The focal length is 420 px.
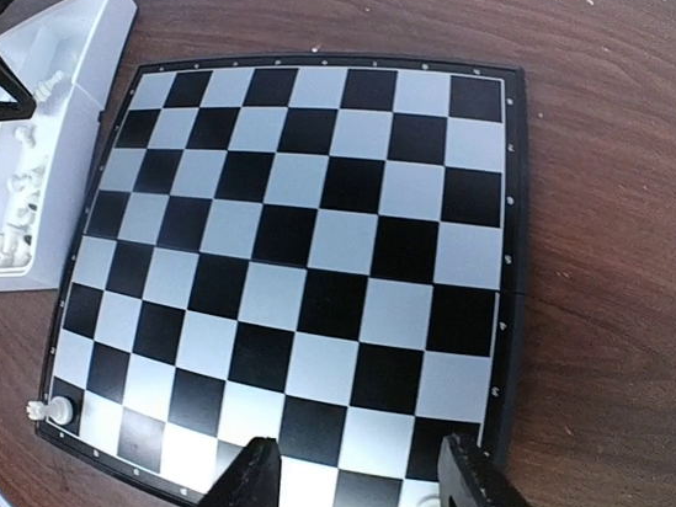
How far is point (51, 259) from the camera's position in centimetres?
23.4

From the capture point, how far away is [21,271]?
220 mm

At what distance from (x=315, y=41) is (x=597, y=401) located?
29.1cm

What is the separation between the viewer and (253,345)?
0.670 ft

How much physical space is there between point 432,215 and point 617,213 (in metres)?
0.114

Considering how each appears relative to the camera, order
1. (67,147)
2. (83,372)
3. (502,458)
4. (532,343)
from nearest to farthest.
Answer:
(502,458), (532,343), (83,372), (67,147)

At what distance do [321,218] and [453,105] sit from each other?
100 mm

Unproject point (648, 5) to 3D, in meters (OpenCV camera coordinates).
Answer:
(0.260, -0.206, 0.238)

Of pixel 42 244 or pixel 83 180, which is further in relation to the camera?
pixel 83 180

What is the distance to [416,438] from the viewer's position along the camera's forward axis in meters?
0.180

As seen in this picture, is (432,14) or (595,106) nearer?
(595,106)

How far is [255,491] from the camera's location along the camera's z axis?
0.074 meters

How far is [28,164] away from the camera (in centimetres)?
29.3

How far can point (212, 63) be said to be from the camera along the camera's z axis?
10.31 inches

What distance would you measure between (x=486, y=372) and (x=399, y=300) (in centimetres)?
5.4

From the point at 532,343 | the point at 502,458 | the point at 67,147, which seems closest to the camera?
the point at 502,458

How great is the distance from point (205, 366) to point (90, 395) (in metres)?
0.085

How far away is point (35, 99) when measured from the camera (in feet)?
0.912

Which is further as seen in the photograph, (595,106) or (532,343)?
(595,106)

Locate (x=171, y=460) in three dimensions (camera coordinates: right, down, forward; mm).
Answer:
(-90, 112, 195)

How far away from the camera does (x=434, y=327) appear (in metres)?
0.192

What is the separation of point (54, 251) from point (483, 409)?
27.5 centimetres

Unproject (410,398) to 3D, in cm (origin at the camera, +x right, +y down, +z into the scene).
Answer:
(3.3, 6.8, 18.5)
